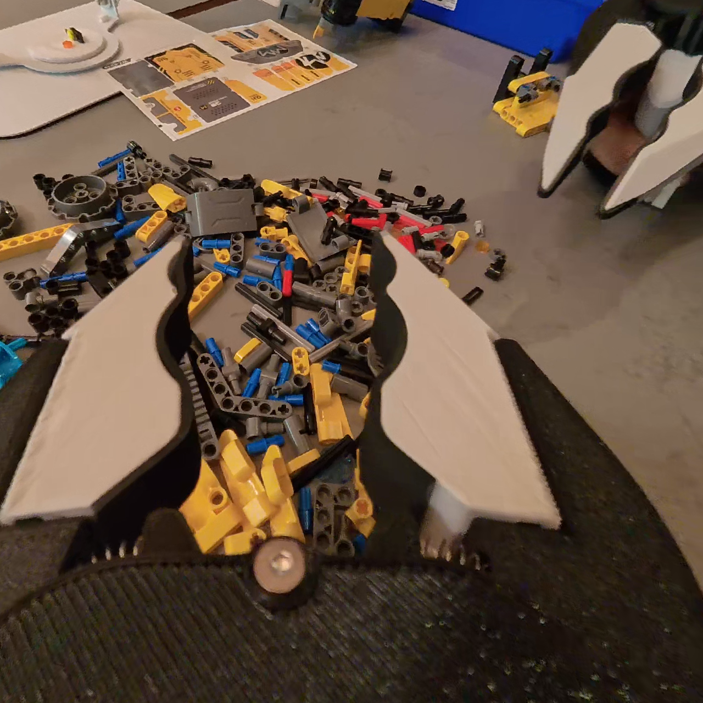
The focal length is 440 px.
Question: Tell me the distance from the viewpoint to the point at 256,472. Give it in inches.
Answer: about 7.3 in

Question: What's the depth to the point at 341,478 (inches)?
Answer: about 7.4 in

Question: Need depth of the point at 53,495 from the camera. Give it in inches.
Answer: about 2.4 in

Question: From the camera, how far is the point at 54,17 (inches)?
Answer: about 13.7 in

